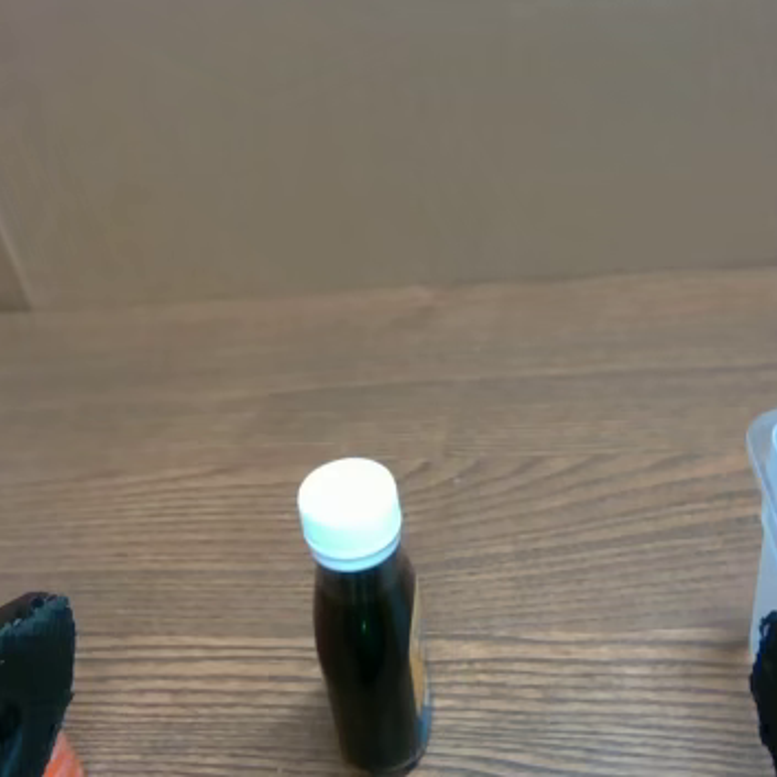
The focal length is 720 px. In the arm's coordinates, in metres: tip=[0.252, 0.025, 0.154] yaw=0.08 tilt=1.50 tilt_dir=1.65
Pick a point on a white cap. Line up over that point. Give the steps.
White cap: pixel (348, 498)
Spot straight below the gripper: below the image
Error right in the image ≈ -0.022 m
Error up in the image ≈ 0.098 m
Image right, in the arm's axes = (cos(yaw), sin(yaw)) = (cos(0.08), sin(0.08)) = (0.997, 0.080)
Image up, in the arm's axes = (-sin(yaw), cos(yaw)) = (-0.080, 0.997)
Move = error right × image right + error up × image up = -0.022 × (0.997, 0.080) + 0.098 × (-0.080, 0.997) = (-0.030, 0.096) m
New position = tip + move = (0.252, 0.025) + (-0.030, 0.096) = (0.222, 0.121) m
Length of the move = √((-0.030)² + 0.096²) = 0.101 m
Lined up already (within 0.02 m)? 0.101 ≥ 0.02, so no
